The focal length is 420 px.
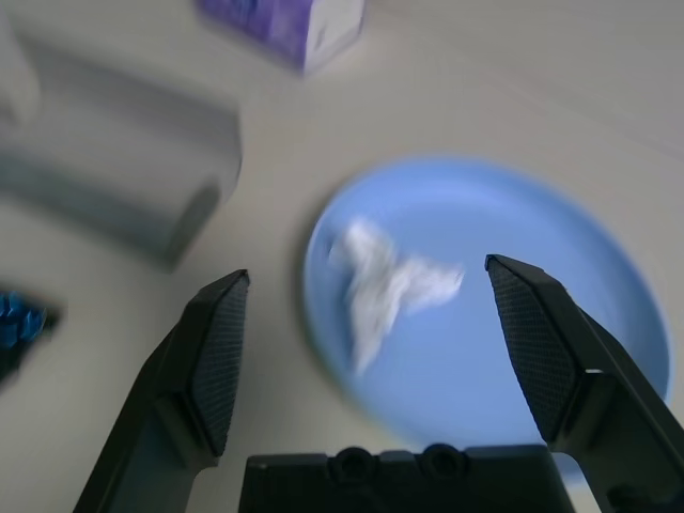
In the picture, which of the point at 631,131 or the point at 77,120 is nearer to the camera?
the point at 77,120

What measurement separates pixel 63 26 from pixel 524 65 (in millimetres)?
414

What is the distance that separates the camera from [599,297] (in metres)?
0.248

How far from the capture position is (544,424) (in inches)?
3.44

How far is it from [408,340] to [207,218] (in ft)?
0.466

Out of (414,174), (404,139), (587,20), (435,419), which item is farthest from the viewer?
(587,20)

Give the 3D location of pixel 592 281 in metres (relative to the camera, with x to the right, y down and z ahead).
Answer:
(0.155, 0.016, 0.253)

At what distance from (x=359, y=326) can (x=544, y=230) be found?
5.58 inches

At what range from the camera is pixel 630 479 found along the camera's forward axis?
0.069 meters

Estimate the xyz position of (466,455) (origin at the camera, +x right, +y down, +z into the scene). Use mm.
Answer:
(19, 30, 62)

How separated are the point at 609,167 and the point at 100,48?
1.392 ft

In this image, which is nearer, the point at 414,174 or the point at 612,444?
the point at 612,444

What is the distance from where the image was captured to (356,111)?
33.8 centimetres

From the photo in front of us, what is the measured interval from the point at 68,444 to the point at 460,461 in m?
0.198

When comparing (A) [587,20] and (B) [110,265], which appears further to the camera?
(A) [587,20]

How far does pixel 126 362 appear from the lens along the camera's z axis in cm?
21.2

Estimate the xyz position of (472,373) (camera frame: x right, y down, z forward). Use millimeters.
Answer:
(71, 61, 219)

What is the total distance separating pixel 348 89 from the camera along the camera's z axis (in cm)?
35.2

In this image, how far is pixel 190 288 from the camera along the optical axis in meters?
0.238

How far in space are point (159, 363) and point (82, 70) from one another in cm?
33.1

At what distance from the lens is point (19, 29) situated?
1.110ft

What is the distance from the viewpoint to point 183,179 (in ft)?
0.895

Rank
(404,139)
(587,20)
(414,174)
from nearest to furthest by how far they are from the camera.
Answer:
(414,174) → (404,139) → (587,20)
